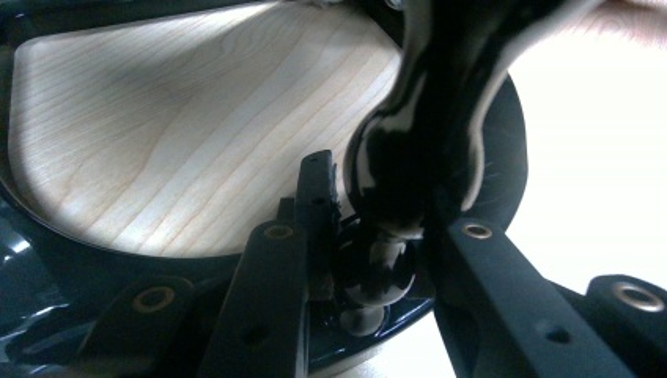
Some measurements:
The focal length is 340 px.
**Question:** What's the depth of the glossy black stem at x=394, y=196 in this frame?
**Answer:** Around 2.9 in.

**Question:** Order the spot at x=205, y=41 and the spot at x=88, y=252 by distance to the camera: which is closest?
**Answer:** The spot at x=88, y=252.

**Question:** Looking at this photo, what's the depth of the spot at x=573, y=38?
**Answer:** Around 8.3 in.

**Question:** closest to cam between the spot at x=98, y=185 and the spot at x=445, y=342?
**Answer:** The spot at x=445, y=342.

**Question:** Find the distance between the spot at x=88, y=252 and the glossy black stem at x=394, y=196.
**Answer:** Around 3.6 in.

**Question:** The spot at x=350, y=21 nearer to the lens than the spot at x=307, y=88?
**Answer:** No.

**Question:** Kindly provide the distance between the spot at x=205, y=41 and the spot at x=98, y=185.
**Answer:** Around 3.9 in.

